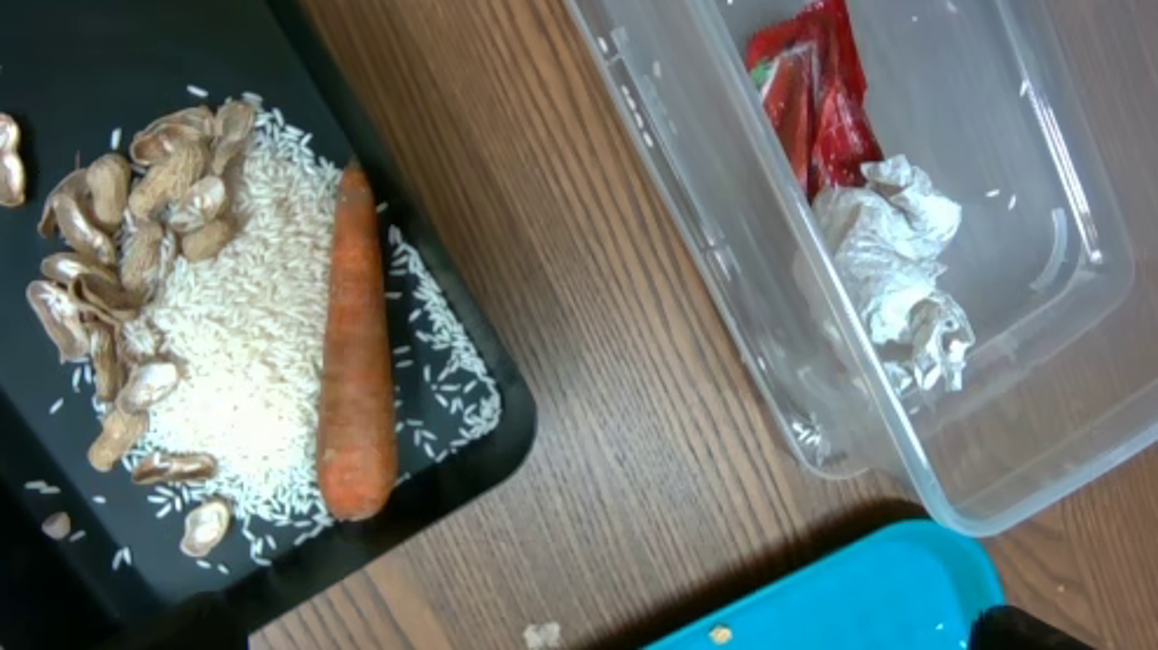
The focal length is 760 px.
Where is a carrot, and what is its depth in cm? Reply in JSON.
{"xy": [354, 443], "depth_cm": 26.3}
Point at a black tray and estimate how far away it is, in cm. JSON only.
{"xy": [52, 33], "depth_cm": 25.3}
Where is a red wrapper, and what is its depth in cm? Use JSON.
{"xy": [801, 52], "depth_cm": 29.0}
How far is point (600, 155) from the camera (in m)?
0.30
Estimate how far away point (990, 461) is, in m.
0.27
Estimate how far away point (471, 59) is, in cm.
28.7
